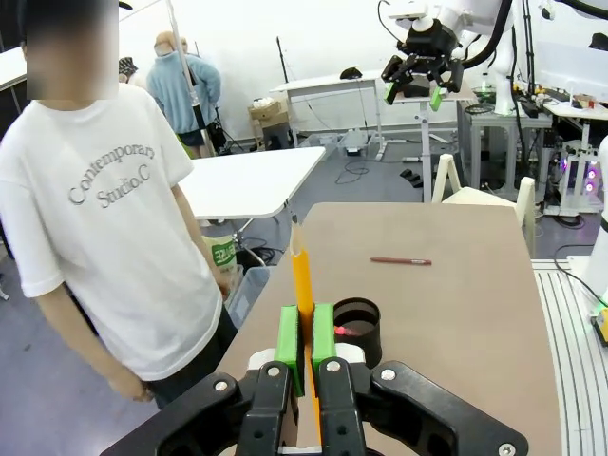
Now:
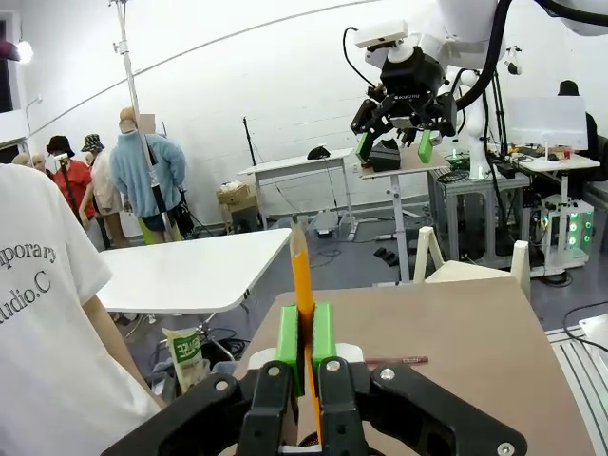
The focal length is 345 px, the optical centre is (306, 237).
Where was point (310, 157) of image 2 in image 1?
[342, 76]
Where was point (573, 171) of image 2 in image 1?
[595, 121]
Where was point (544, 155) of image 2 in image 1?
[569, 101]
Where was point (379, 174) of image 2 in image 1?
[409, 99]
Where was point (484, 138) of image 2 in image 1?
[510, 76]
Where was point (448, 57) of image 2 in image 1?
[463, 25]
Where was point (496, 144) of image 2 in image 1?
[524, 83]
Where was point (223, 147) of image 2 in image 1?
[256, 65]
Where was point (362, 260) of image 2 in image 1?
[388, 180]
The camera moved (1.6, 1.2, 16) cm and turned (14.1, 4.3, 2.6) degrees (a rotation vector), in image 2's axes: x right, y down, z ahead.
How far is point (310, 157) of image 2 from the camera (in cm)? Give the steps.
In image 1: (342, 76)
Lens distortion: too large to triangulate
Depth by eye ≈ 334.2 cm
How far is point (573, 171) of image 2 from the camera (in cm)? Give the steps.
In image 1: (595, 121)
Lens distortion: too large to triangulate
Depth by eye ≈ 228.7 cm
